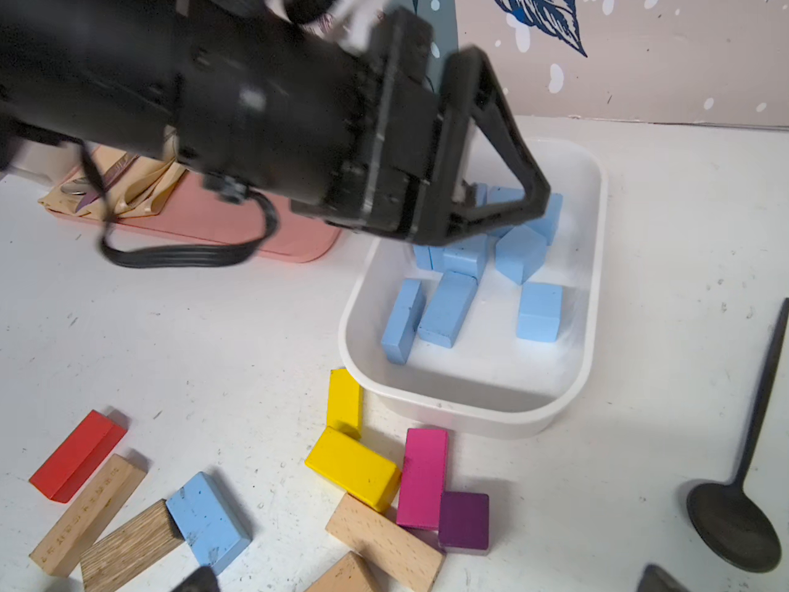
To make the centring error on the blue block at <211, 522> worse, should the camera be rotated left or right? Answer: Right.
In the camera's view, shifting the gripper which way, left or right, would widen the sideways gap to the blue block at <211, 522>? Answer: Right.
